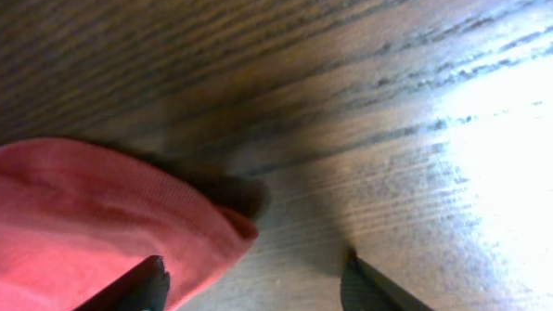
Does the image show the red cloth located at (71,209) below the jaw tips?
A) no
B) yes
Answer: A
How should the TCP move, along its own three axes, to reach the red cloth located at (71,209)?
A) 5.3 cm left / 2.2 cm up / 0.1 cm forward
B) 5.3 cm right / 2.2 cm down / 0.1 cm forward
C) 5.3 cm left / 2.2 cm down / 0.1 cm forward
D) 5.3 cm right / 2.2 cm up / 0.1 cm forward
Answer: A
